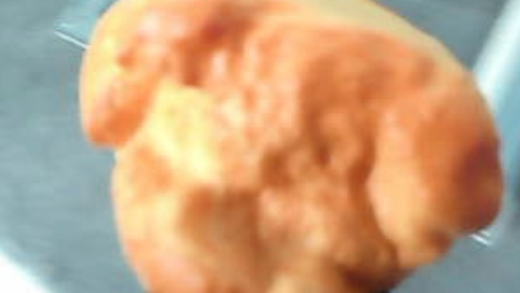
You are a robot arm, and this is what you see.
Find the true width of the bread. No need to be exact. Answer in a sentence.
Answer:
It's about 5 cm across.
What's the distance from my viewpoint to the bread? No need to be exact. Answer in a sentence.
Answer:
It's roughly 8 cm from the lens.
